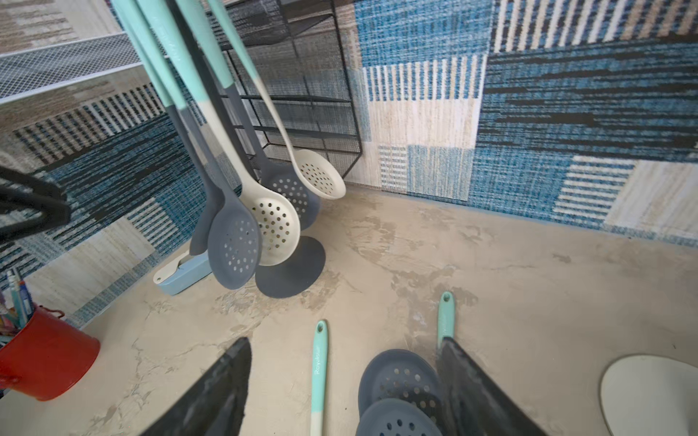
Question: Camera-to-point at (456, 350) range? Measure in centimeters. Leave out the unit.
Answer: 8.5

Question: What's the depth of the point at (592, 306) in this frame? Measure in centimeters. Leave out the unit.
Answer: 32.3

Question: Which has the larger depth value, the point at (578, 269) or the point at (556, 186)?
Answer: point at (556, 186)

Question: Give the depth of the point at (164, 147) relative to the camera. Measure in centimeters. Leave out the unit.
Answer: 60.4

Question: please estimate depth for the point at (591, 177)
Measure in centimeters. Leave out the unit.
Answer: 39.0

